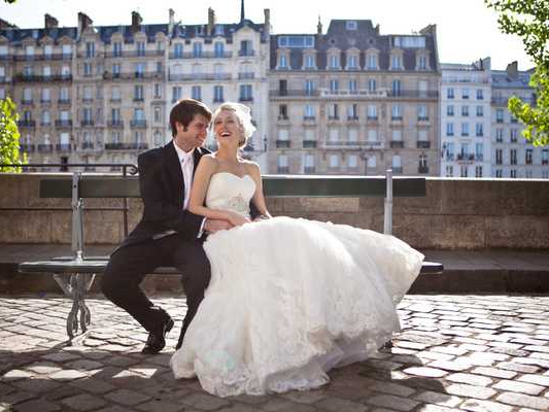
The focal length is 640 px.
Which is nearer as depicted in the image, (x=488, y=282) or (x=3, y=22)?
(x=488, y=282)

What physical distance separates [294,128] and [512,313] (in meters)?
58.9

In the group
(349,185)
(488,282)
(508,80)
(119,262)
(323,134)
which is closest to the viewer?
(119,262)

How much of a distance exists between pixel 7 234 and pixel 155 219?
206 inches

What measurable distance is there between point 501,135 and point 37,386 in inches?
3140

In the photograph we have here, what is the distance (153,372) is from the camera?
378 cm

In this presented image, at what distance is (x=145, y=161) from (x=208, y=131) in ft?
1.88

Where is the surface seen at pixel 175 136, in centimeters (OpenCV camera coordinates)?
(-71, -50, 459)

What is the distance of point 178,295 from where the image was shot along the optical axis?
6.65 meters

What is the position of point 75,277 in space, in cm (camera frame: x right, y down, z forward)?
(-147, 53, 473)

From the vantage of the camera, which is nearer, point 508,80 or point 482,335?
point 482,335

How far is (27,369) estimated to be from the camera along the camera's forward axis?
3801mm

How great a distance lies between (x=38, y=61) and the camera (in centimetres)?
6738

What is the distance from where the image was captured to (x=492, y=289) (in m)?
6.90

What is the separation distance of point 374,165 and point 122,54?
2824 centimetres

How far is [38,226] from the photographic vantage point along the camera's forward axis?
8.71m

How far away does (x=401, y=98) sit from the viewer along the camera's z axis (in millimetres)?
63687

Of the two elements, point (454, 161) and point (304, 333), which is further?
point (454, 161)

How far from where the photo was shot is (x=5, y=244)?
866cm

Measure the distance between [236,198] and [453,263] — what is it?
3706 mm

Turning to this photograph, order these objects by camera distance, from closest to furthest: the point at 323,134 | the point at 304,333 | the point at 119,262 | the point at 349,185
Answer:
the point at 304,333
the point at 119,262
the point at 349,185
the point at 323,134

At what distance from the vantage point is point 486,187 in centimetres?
840

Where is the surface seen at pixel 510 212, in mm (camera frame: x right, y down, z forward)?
(3099, 88, 8429)
